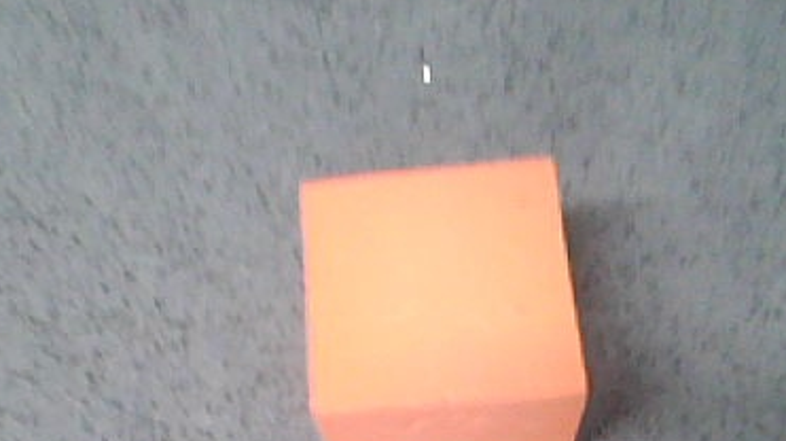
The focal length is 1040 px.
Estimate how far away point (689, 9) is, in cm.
32.3
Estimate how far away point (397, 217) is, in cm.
24.4
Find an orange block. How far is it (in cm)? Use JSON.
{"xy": [445, 348], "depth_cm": 23.1}
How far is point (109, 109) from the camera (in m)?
0.336
